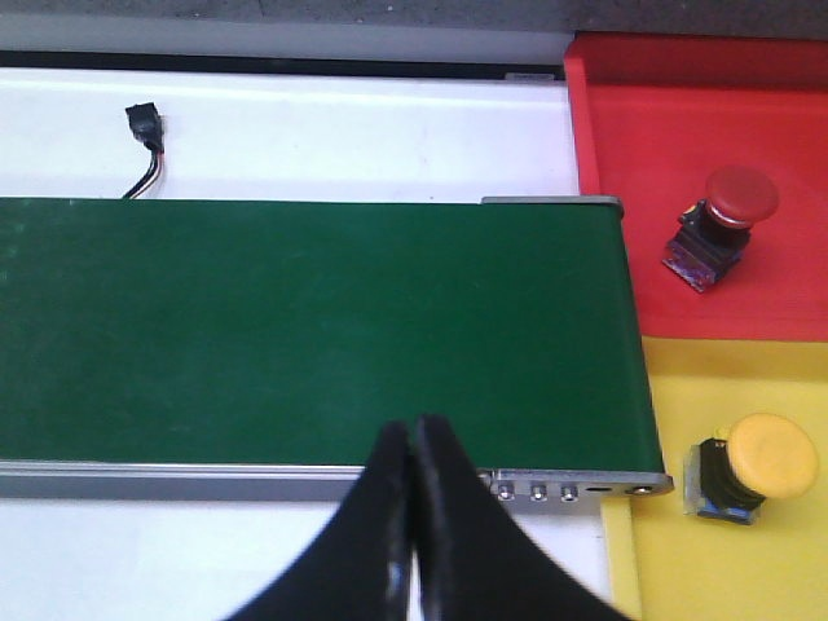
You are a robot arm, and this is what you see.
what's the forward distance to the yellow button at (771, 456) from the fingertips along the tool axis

approximately 13.8 cm

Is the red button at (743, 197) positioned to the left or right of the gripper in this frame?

right

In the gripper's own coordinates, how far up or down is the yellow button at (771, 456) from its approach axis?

9.1 cm down

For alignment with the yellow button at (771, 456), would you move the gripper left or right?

right

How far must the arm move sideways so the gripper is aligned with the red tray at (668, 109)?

18.9 cm to the right

